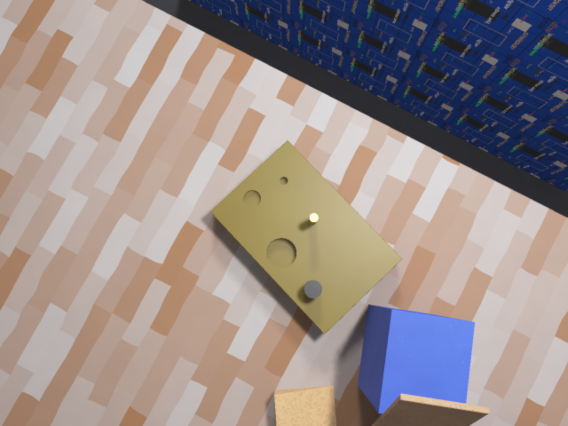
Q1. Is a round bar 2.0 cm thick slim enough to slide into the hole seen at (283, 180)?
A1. No.

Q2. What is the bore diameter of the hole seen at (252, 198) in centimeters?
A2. 2.0

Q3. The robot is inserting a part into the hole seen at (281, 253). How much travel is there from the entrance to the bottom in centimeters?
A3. 0.9

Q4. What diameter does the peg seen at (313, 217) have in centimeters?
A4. 1.0

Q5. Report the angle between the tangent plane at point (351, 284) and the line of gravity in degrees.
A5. 90

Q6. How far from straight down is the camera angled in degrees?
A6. 7

